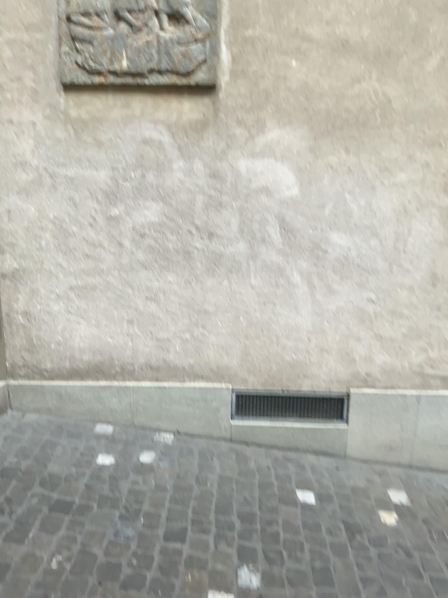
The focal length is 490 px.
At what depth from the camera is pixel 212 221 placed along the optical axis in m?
2.62

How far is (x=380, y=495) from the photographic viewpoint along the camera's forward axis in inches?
106

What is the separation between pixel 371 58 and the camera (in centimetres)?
243

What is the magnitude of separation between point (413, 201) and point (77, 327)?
1934mm

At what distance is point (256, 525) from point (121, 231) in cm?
162

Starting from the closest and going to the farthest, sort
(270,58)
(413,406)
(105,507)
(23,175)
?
(105,507)
(270,58)
(23,175)
(413,406)

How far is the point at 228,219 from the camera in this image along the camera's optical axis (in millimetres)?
2619

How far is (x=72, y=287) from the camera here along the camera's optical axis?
2.73 m

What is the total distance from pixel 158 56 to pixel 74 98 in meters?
0.48

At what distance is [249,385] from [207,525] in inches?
31.4

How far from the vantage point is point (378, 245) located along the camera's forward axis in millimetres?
2613

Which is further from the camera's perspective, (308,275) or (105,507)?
(308,275)

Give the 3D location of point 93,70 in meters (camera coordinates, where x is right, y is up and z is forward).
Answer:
(-0.65, 1.11, 2.46)

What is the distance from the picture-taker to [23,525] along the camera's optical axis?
2107 millimetres

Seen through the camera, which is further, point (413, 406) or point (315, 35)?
point (413, 406)

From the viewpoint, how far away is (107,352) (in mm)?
2801

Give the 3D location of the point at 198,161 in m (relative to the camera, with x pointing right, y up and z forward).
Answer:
(-0.13, 0.68, 2.56)

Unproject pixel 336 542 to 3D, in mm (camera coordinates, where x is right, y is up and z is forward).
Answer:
(525, -1159, 2299)

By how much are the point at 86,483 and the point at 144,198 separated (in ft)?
4.82

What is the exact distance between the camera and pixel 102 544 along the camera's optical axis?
6.78ft

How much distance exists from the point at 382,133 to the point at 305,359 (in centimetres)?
126

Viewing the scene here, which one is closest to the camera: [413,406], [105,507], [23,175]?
[105,507]

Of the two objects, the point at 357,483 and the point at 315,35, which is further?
the point at 357,483
